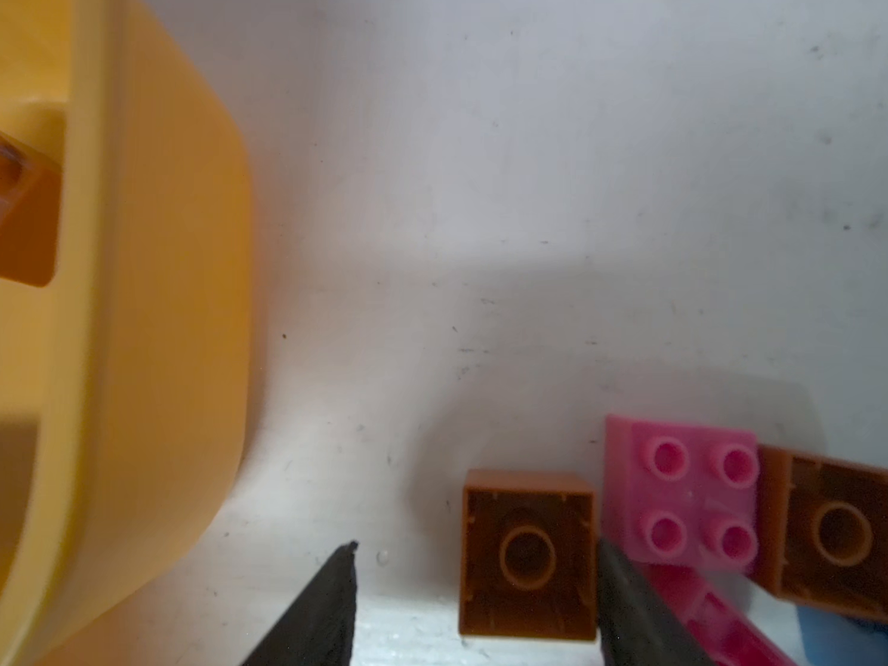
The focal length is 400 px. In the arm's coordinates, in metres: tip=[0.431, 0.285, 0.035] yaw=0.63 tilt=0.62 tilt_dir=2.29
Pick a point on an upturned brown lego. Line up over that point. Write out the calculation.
Upturned brown lego: pixel (527, 554)
Spot straight below the gripper: (480, 558)
Gap right in the image ≈ 0.012 m
Gap up in the image ≈ 0.001 m
Image right, in the arm's axes = (cos(yaw), sin(yaw)) = (cos(0.63), sin(0.63)) = (0.808, 0.589)
Image up, in the arm's axes = (-sin(yaw), cos(yaw)) = (-0.589, 0.808)
Move = gap right × image right + gap up × image up = 0.012 × (0.808, 0.589) + 0.001 × (-0.589, 0.808) = (0.009, 0.008) m
New position = tip + move = (0.431, 0.285) + (0.009, 0.008) = (0.440, 0.293) m
Distance to move = √(0.009² + 0.008²) = 0.012 m
Lined up to begin with (within 0.02 m)? 0.012 < 0.02, so yes
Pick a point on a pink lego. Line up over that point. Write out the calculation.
Pink lego: pixel (682, 492)
Spot straight below the gripper: (480, 558)
Gap right in the image ≈ 0.050 m
Gap up in the image ≈ 0.016 m
Image right, in the arm's axes = (cos(yaw), sin(yaw)) = (cos(0.63), sin(0.63)) = (0.808, 0.589)
Image up, in the arm's axes = (-sin(yaw), cos(yaw)) = (-0.589, 0.808)
Move = gap right × image right + gap up × image up = 0.050 × (0.808, 0.589) + 0.016 × (-0.589, 0.808) = (0.031, 0.042) m
New position = tip + move = (0.431, 0.285) + (0.031, 0.042) = (0.462, 0.327) m
Distance to move = √(0.031² + 0.042²) = 0.052 m
Lined up to begin with (within 0.02 m)? 0.052 ≥ 0.02, so no
